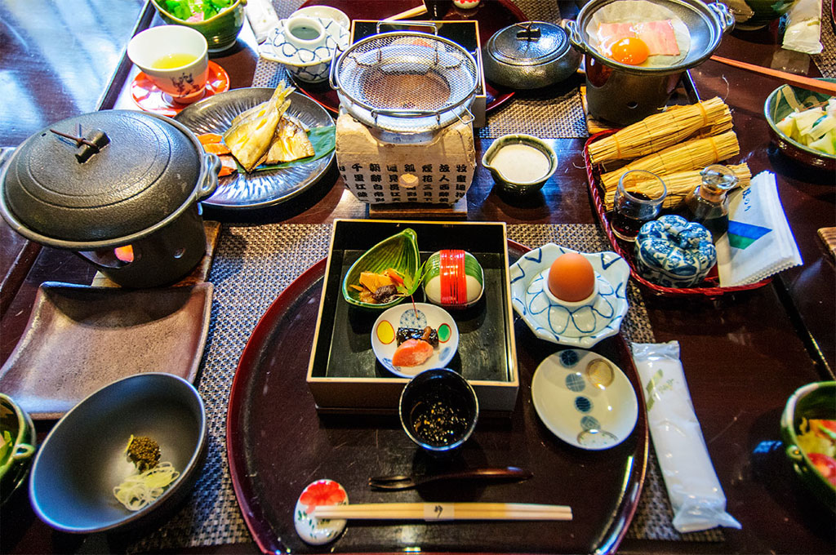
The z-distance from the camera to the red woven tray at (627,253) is 60 cm.
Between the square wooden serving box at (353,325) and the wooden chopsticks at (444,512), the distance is 20 cm.
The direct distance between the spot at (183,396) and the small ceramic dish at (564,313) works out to 35 cm.
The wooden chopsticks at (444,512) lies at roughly 44 cm from the camera.
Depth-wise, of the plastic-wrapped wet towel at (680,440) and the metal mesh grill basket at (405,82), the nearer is the plastic-wrapped wet towel.
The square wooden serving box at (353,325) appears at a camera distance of 55 cm.
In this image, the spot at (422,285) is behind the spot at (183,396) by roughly 8 cm.
